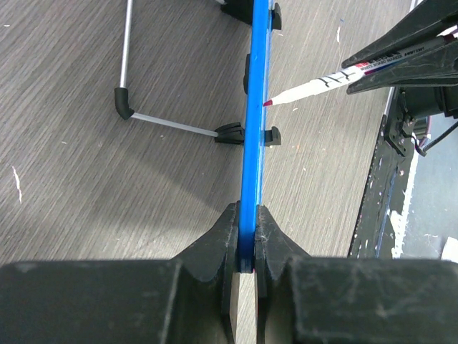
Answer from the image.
Input: How far left or right should I steer the arm to line up with the marker? Answer in a sentence.
Output: The arm's lateral step to align the jaws with the marker is 6.8 cm right.
Input: remaining TCP advance to the marker? Answer in a sentence.
Output: Projected onto the approach axis, the distance from the fingertips to the marker comes to 10.1 cm.
